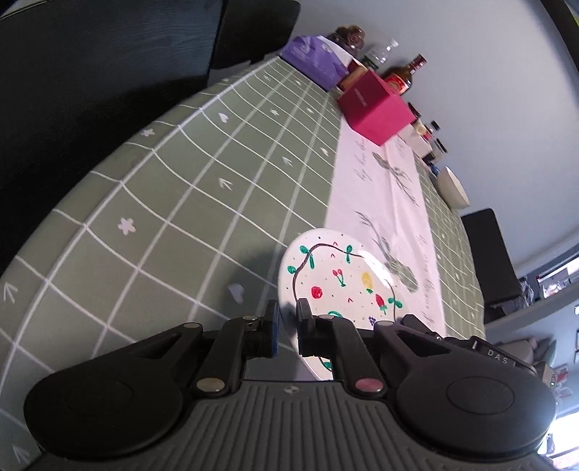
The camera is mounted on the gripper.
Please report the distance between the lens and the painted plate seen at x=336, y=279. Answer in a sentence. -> The camera is separated from the painted plate seen at x=336, y=279 by 19.5 centimeters.
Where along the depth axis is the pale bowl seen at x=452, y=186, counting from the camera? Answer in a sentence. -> The range from the camera to the pale bowl seen at x=452, y=186 is 70.9 centimeters.
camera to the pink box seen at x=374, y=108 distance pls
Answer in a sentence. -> Looking through the camera, the pink box seen at x=374, y=108 is about 49.6 centimeters away.
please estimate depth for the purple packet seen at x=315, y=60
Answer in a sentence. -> In camera coordinates, the purple packet seen at x=315, y=60 has a depth of 51.5 centimeters.
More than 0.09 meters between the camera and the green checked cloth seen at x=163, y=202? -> Yes
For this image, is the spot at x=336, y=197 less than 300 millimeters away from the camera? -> No
